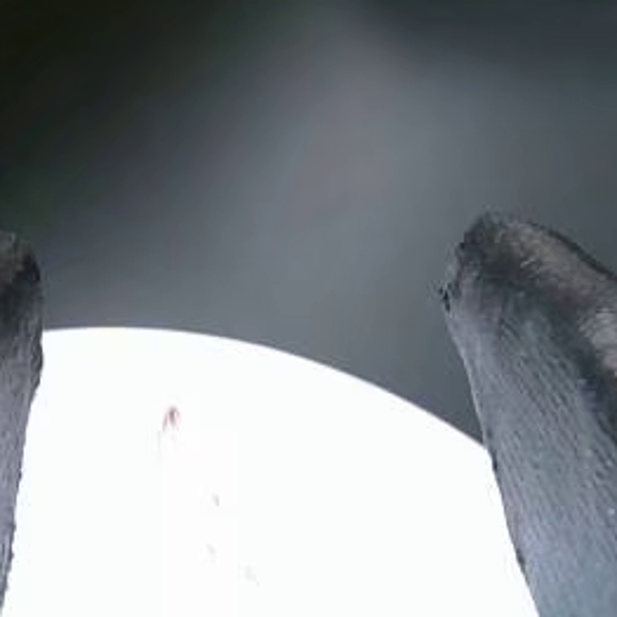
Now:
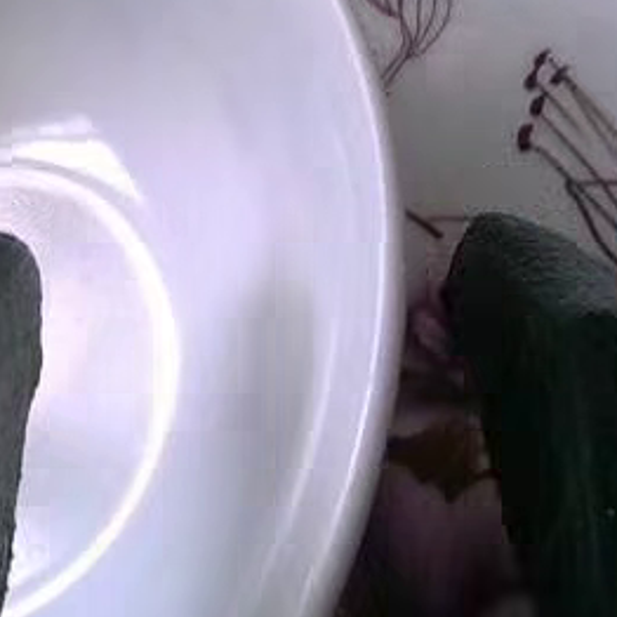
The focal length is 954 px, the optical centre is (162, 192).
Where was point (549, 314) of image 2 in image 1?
on the gripper
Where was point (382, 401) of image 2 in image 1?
moved
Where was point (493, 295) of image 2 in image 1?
on the gripper
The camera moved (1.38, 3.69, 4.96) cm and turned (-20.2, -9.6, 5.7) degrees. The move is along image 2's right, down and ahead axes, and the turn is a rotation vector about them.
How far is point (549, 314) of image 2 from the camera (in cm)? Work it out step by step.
Same point in image 1: it moves with the camera, so can't triangulate
Depth: about 8.0 cm
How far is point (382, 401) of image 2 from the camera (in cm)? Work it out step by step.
Same point in image 1: it moved, so can't triangulate
Depth: about 7.0 cm
